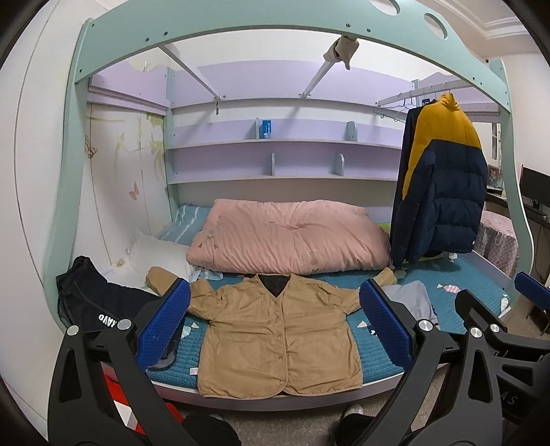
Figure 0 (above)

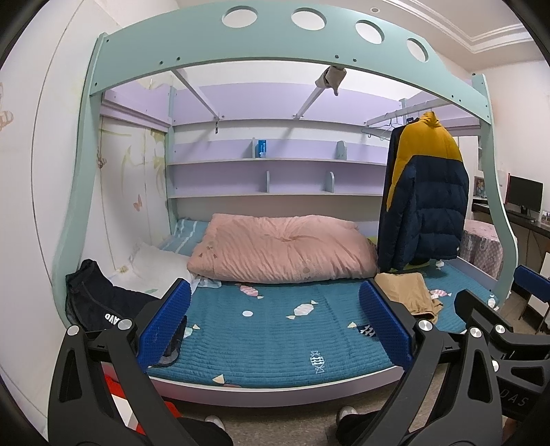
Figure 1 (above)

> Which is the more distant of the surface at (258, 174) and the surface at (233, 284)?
The surface at (258, 174)
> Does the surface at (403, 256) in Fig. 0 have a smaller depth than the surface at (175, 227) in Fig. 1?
Yes
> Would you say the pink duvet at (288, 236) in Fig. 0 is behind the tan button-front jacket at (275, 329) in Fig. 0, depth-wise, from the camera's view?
Yes
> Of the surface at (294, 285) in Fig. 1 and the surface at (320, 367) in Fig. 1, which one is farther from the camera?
The surface at (294, 285) in Fig. 1
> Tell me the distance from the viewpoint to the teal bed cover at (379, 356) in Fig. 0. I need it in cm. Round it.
50 cm
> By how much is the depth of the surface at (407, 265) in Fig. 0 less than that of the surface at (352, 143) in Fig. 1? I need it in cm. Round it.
52 cm
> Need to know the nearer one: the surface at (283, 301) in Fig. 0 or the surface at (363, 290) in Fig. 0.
The surface at (363, 290) in Fig. 0
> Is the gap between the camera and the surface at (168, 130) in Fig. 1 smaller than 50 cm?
No
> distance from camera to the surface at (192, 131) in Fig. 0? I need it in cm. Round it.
128 cm
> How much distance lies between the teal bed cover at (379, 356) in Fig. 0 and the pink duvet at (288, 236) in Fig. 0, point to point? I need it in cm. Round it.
64 cm
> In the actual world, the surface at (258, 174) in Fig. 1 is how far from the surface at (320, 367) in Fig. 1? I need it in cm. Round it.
124 cm
